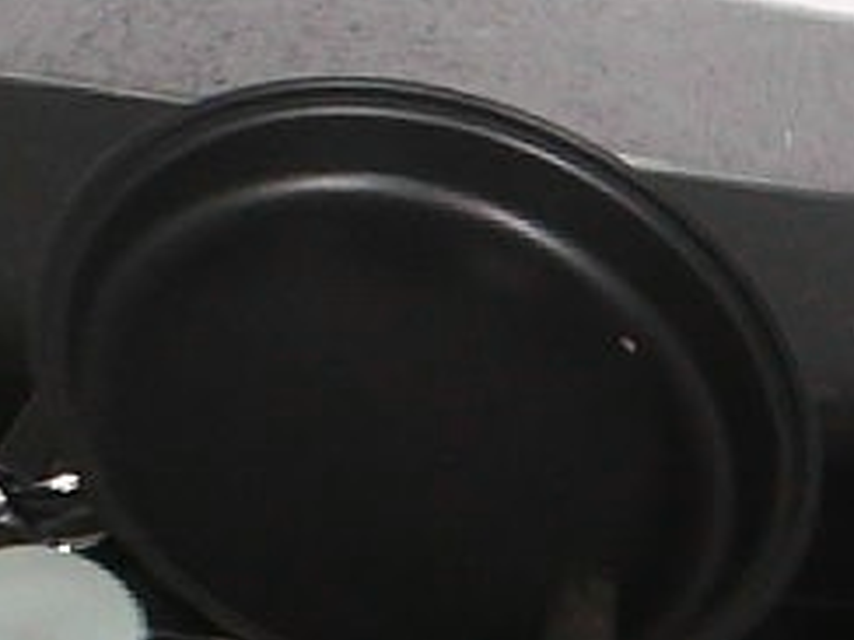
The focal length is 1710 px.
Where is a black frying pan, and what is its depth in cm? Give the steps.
Position in the image: (386, 365)
Opposite edges: (40, 386), (799, 386)
Span in pixels = 799 − 40 = 759 px
True span ≈ 16.2 cm
Depth = focal length × true span / span in pixels = 1710 × 16.2 / 759 = 36.5 cm
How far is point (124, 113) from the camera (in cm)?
48.2
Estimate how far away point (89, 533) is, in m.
0.329
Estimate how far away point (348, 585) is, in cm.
33.4
